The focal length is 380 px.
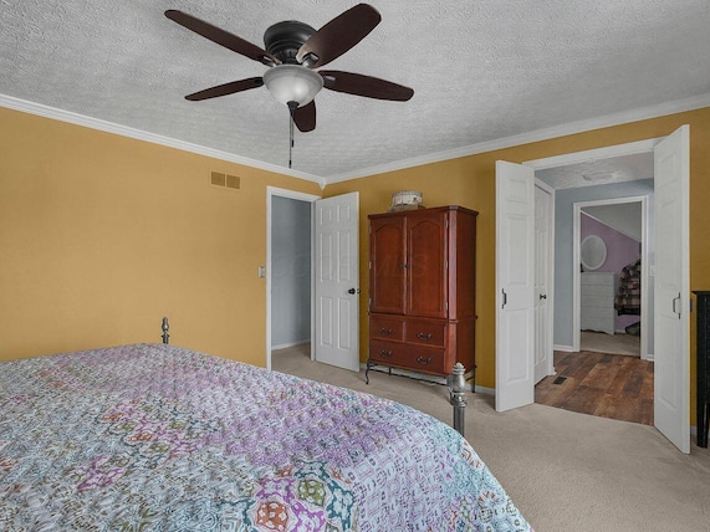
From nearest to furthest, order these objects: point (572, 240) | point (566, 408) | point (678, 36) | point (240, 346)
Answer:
point (678, 36), point (566, 408), point (240, 346), point (572, 240)

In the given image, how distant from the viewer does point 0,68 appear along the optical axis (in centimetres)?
228

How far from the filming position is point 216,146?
3.76 m

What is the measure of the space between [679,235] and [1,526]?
3450 millimetres

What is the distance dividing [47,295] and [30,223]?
1.81 ft

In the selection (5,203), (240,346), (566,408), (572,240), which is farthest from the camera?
(572,240)

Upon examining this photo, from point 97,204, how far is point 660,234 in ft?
14.5

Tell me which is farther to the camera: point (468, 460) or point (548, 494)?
point (548, 494)

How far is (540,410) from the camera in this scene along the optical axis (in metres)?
3.31

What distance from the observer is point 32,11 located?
5.79 ft

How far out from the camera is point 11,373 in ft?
6.11

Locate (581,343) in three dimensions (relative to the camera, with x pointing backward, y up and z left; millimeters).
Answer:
(-6090, -1233, -3582)

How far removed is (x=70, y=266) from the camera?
296 centimetres

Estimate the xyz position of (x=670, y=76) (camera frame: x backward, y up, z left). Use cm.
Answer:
(-248, 122, -203)

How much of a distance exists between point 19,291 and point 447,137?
3.68 metres

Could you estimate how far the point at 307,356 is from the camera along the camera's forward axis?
211 inches

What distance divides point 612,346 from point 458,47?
223 inches

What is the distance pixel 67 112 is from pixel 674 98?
14.9ft

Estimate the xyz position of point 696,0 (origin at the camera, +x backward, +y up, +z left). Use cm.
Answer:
(-176, 121, -155)

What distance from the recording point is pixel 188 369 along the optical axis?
1.94m

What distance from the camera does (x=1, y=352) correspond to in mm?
2651

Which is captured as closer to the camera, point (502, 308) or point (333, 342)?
point (502, 308)

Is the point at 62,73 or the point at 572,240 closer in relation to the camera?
the point at 62,73
